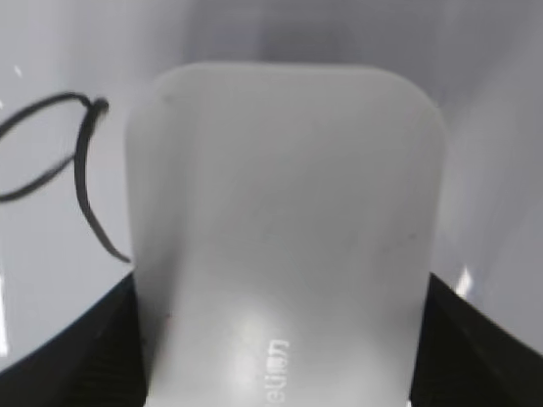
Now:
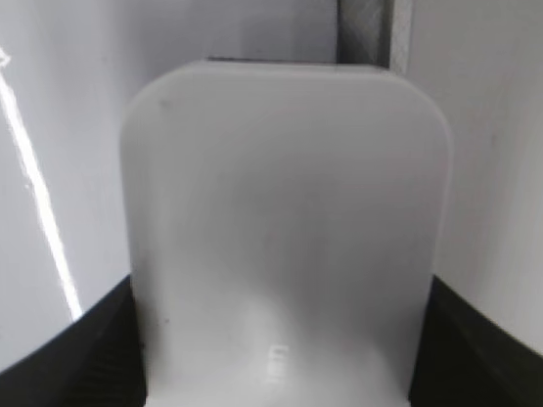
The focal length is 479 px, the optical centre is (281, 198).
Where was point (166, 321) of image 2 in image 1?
moved
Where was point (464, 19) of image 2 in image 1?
out of view
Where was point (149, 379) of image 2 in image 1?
moved
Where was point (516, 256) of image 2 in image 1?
out of view
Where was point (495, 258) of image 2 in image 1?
out of view
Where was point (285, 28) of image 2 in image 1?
out of view
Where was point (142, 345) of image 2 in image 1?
on the gripper
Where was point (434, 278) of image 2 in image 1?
on the gripper
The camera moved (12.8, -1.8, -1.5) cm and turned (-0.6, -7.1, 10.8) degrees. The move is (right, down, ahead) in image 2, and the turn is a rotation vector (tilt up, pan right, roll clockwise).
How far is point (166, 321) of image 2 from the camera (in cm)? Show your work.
Match in image 1: it moved, so can't triangulate
Depth ≈ 10.0 cm
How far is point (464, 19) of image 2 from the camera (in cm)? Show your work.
Match in image 1: out of view, so can't triangulate
Depth ≈ 13.1 cm
